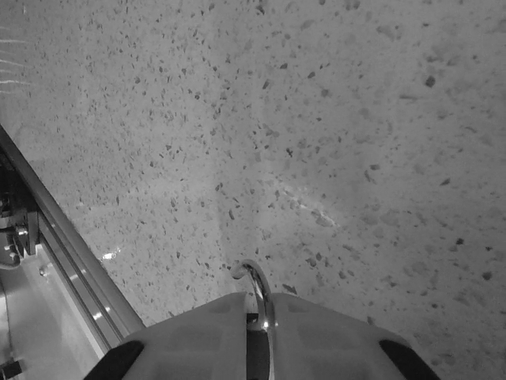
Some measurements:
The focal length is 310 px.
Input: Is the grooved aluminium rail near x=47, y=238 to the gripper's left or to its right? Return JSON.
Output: {"estimate": "left"}
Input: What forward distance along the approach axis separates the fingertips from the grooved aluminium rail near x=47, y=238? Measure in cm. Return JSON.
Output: {"estimate_cm": 18.8}
